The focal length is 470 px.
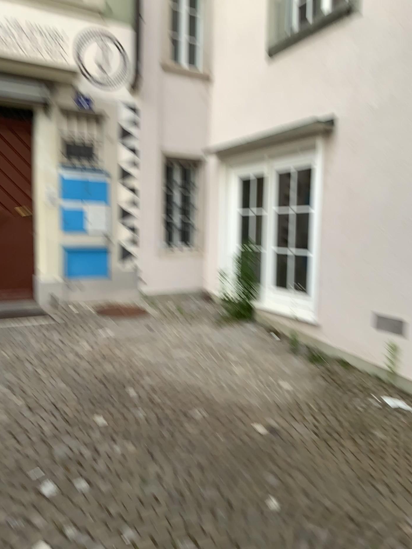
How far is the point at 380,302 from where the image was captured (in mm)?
4160

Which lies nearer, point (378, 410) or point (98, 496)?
point (98, 496)

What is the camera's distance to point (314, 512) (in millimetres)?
2392

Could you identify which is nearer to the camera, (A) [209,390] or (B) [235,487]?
(B) [235,487]

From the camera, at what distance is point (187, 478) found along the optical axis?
8.49ft

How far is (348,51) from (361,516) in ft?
12.9

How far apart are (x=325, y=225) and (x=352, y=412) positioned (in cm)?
193

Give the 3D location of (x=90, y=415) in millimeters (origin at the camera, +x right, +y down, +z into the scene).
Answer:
(-786, 954, 3207)

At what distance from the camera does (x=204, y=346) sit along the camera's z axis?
4737 millimetres

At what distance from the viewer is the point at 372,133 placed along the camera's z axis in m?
4.17

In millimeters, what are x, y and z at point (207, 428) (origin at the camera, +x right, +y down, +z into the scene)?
(6, 1022, 3142)

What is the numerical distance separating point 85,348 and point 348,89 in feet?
11.4

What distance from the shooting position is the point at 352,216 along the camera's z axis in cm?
443

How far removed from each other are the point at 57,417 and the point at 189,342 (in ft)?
6.22

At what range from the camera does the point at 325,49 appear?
4.74 meters

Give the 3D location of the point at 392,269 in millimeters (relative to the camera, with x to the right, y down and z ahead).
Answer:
(1588, -41, 4028)

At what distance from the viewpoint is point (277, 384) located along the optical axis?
155 inches

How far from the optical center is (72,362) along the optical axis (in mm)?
4104

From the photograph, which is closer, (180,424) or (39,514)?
(39,514)

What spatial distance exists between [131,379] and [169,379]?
0.30 metres

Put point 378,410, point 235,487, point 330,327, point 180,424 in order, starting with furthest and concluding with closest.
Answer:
point 330,327, point 378,410, point 180,424, point 235,487

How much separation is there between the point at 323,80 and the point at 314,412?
10.7 ft

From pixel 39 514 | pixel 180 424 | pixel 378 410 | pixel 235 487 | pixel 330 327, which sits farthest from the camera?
pixel 330 327
